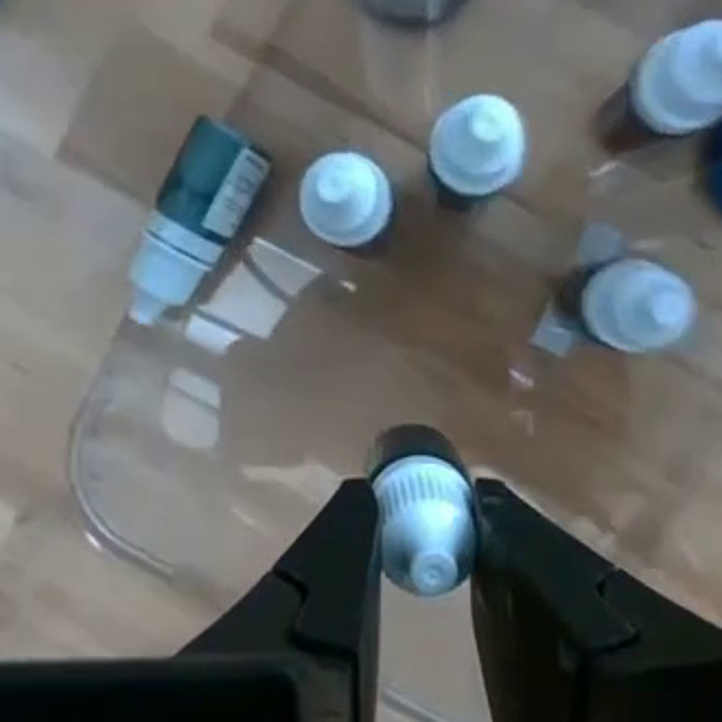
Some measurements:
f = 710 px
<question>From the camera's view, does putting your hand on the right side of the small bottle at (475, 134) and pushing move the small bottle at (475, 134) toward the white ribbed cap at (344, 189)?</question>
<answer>yes</answer>
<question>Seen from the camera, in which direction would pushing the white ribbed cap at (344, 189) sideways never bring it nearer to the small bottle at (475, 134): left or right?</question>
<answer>left</answer>
